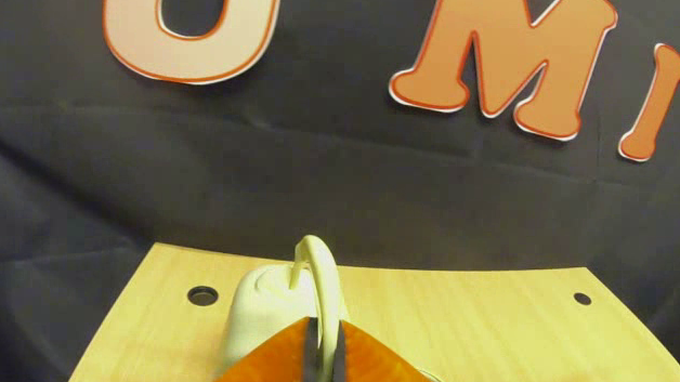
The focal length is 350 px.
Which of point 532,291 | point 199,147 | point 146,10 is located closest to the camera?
point 146,10

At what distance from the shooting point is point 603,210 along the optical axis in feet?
2.234

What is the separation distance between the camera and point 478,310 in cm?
64.6

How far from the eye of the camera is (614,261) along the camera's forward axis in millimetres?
781

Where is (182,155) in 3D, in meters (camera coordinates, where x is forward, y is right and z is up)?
(0.545, -0.268, 0.068)

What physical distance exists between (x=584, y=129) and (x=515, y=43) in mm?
254

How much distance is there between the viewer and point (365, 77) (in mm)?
479

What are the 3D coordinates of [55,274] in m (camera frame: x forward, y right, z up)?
(0.582, -0.654, -0.228)

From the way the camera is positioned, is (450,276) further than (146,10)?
Yes

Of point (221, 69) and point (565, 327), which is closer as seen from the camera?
point (221, 69)

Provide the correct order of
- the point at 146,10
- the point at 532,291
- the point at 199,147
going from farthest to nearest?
the point at 532,291 > the point at 199,147 > the point at 146,10

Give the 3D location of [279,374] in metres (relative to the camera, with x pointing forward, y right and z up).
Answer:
(0.097, -0.019, -0.069)

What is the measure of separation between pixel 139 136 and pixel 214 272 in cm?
34.1

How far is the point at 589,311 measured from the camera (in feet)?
2.105

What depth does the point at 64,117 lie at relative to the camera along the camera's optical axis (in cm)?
47.6

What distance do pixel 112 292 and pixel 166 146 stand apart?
18.44 inches

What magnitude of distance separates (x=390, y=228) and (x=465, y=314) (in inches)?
10.18

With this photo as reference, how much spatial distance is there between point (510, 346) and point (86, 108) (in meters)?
0.926

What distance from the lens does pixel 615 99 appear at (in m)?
0.519

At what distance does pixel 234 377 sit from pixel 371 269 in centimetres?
66.9

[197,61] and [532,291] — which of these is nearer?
[197,61]

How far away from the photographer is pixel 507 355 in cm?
52.1

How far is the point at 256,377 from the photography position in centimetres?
9.5
